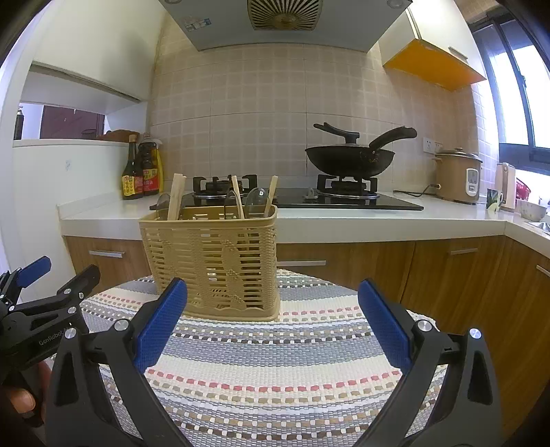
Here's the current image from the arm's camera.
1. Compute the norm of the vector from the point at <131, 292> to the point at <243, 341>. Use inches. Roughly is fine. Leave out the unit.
10
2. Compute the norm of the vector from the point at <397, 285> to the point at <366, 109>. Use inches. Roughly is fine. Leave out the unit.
33
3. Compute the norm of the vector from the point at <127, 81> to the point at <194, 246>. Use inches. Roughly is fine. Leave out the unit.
38
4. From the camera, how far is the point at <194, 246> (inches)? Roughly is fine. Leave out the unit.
9
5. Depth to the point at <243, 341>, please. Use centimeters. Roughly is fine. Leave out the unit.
23
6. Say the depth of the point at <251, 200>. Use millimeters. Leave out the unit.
297
